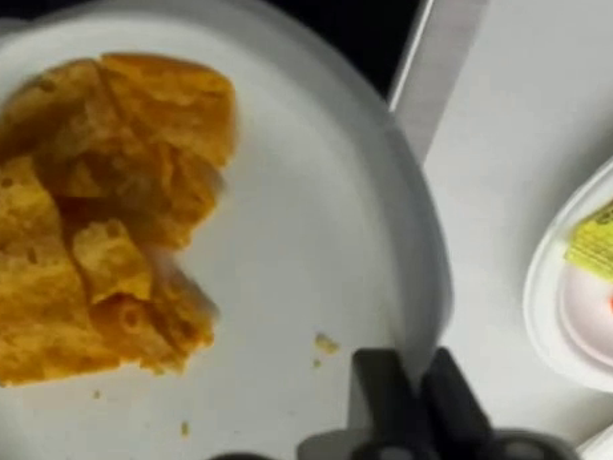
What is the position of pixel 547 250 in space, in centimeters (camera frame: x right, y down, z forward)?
(7.7, 0.7, 32.4)

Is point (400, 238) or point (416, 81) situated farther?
point (416, 81)

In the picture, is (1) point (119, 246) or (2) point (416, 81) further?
(2) point (416, 81)

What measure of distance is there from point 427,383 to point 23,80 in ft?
0.31

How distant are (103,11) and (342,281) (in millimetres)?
64

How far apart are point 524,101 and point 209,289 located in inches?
5.74

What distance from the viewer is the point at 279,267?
185 mm

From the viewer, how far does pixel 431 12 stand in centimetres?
27.3

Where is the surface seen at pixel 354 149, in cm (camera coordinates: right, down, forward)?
(0.8, -1.4, 17.1)

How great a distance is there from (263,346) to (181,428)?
2.9 cm

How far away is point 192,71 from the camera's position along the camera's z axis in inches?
6.91

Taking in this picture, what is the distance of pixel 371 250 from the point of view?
6.82 inches

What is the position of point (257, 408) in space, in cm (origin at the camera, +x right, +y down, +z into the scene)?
(-1.0, 3.5, 19.0)

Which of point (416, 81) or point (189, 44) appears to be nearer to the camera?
point (189, 44)

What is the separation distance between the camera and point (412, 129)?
0.976 feet

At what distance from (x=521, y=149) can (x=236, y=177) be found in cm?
15.3

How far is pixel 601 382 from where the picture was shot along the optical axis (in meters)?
0.38

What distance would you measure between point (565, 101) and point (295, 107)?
0.15 m

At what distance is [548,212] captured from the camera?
0.33m

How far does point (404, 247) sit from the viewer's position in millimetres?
169

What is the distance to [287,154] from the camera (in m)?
0.18
